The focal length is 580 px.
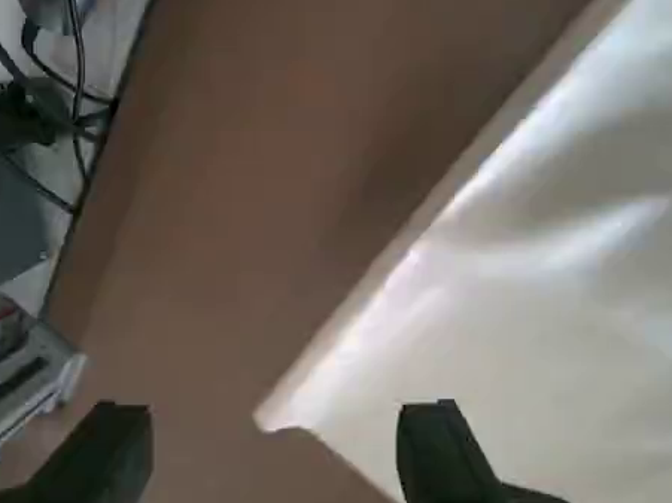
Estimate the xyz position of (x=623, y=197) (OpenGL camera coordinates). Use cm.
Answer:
(11.6, 2.2, -23.5)

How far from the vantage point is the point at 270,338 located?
344 millimetres

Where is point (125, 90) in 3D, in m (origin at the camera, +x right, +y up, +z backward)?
(-0.114, 0.088, -0.306)

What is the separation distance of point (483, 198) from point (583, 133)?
4.9 centimetres

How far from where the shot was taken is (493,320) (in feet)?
0.924

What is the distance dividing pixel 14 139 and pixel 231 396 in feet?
0.683

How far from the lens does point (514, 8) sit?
219mm

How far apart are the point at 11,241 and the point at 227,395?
17.1 cm

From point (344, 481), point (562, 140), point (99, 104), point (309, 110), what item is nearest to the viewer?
point (562, 140)

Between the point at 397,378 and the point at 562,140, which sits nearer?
the point at 562,140

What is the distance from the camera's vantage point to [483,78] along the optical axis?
0.235 m

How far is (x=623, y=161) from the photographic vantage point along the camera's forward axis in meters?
0.229

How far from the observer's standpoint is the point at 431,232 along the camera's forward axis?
10.74 inches

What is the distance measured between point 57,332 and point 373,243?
271mm

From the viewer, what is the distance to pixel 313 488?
388 millimetres

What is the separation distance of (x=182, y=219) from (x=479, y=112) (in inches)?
6.97

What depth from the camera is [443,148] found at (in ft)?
0.835

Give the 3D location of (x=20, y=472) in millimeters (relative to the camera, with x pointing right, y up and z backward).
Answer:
(-304, -213, -547)

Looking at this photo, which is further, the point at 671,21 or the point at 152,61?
the point at 152,61

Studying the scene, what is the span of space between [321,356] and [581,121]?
0.185 m

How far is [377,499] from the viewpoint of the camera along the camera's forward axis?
0.369m

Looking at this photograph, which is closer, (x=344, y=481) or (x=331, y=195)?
(x=331, y=195)

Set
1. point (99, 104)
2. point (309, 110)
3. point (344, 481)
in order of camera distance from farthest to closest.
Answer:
point (344, 481) > point (99, 104) > point (309, 110)
